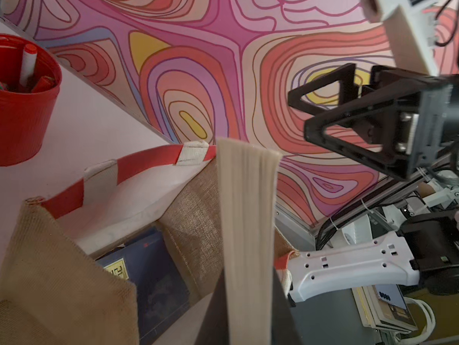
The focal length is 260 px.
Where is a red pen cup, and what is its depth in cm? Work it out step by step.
Position in the image: (1, 120)
Endpoints: (1, 165), (13, 35)
Size in pixels = sqrt((13 - 1)^2 + (165 - 35)^2) = 131 px
Physical size ≈ 18.3 cm
Distance = focal length * physical size / size in pixels = 260 * 18.3 / 131 = 36.3 cm
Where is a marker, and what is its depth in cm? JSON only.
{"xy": [29, 50], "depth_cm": 37.2}
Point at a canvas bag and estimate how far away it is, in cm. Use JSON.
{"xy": [62, 308], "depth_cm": 24.6}
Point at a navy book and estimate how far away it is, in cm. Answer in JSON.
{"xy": [141, 262], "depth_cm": 43.8}
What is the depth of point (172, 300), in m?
0.436
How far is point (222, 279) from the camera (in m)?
0.081
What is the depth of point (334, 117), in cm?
19.2
